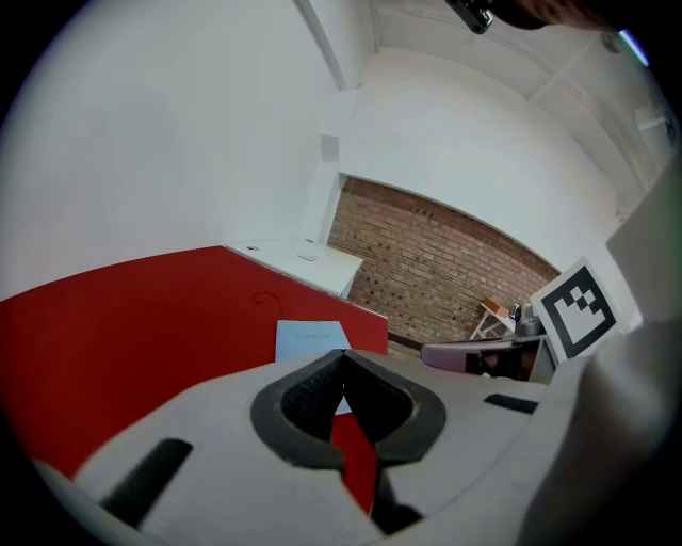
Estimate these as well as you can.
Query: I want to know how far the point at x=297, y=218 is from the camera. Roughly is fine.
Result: Looks like 1247 mm.
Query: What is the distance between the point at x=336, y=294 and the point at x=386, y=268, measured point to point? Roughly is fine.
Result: Around 1042 mm.
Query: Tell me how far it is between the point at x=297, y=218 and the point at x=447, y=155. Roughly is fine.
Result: Looks like 1367 mm.
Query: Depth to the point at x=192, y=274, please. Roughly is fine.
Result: Maybe 384 mm.
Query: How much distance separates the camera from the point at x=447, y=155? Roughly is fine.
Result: The point at x=447, y=155 sits about 1027 mm away.
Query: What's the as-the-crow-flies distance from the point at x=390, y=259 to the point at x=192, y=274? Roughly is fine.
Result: That's roughly 1450 mm.
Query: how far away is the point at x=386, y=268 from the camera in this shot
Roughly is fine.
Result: 1528 mm.
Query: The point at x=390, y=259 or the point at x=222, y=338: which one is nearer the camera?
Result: The point at x=222, y=338 is closer to the camera.
